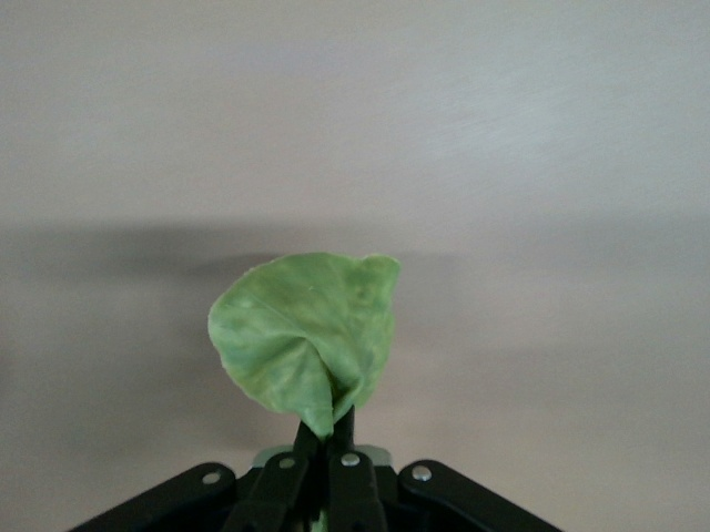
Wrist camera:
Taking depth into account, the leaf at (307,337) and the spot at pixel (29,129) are 19.3 cm apart.
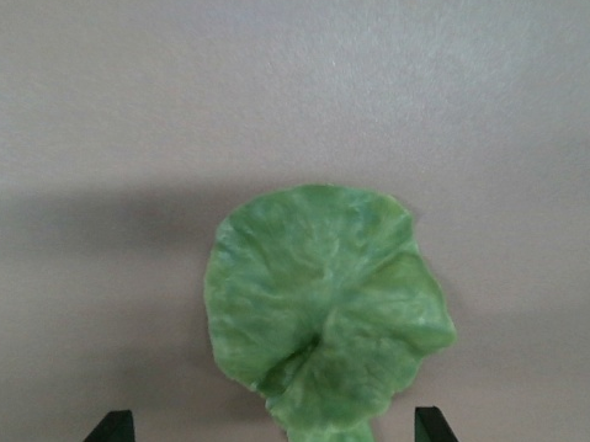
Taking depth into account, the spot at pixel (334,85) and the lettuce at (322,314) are 9.9 cm apart.
